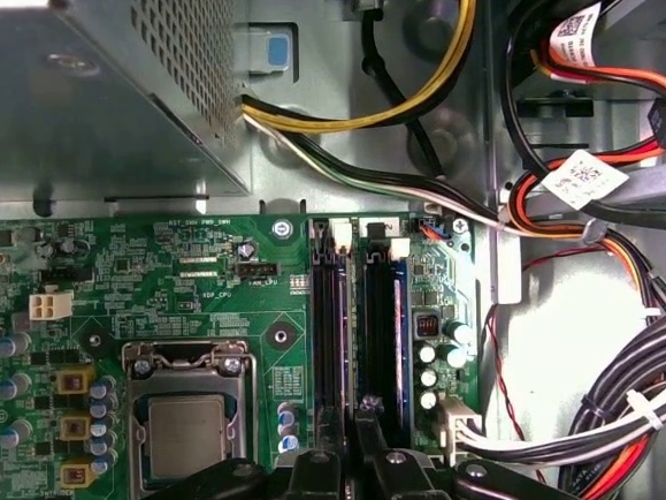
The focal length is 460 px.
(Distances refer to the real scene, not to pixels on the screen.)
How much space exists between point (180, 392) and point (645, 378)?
0.530 ft

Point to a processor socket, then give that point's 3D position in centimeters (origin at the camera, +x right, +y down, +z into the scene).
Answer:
(182,422), at (-5.9, 6.8, 17.7)

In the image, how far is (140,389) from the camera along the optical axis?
178 mm

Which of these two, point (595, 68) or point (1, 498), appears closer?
point (595, 68)

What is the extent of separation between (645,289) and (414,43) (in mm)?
133

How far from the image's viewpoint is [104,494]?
0.180 m

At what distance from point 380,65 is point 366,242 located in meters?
0.080

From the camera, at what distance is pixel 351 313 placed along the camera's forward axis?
0.576ft

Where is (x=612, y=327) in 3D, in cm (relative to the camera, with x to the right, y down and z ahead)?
(12.8, 3.6, 21.1)

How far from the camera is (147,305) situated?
7.19 inches

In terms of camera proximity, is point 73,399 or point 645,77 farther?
point 73,399

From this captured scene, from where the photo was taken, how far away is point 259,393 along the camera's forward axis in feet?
0.606

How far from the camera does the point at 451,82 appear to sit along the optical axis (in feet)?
0.467

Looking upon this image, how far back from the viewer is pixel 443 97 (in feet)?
0.484

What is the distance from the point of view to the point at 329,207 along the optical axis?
19.6 cm

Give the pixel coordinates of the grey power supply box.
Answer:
[90, 82]

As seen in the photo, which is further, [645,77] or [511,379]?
[511,379]

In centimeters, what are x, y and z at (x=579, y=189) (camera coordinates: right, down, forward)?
(6.6, -1.6, 12.3)

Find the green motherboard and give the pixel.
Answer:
[182,279]

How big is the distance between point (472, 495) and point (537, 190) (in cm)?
11.3
